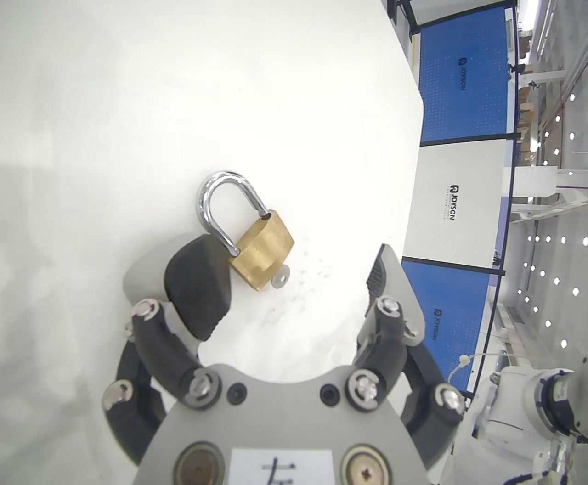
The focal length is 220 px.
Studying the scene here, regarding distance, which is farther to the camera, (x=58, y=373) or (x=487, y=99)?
(x=487, y=99)

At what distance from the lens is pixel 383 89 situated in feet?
0.96

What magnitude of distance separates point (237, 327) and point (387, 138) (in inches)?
13.43

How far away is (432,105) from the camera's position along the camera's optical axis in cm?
261.2

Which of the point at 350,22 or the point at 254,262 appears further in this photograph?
the point at 350,22

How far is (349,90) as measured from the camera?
223 mm

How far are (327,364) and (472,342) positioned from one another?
313.6 cm

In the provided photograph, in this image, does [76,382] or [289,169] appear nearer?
[76,382]

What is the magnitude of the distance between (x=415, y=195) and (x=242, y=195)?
3280 mm

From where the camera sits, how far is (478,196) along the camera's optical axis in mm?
2395

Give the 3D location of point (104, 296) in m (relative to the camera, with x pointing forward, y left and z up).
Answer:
(0.092, 0.079, -0.023)

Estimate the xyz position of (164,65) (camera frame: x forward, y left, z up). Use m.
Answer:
(0.095, 0.056, 0.081)

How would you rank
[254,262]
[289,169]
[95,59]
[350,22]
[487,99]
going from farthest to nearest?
[487,99] → [350,22] → [289,169] → [254,262] → [95,59]

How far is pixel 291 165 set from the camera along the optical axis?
0.566ft

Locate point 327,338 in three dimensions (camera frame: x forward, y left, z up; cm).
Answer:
(28.4, -5.5, -12.4)

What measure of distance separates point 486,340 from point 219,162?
135.95 inches

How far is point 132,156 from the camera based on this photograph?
9.2cm

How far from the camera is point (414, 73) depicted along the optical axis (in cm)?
271.0

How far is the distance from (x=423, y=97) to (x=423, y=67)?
15.18 inches

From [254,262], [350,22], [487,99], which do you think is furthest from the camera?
[487,99]

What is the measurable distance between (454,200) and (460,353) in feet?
5.98

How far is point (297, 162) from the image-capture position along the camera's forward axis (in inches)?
6.97

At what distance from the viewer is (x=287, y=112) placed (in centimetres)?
16.0
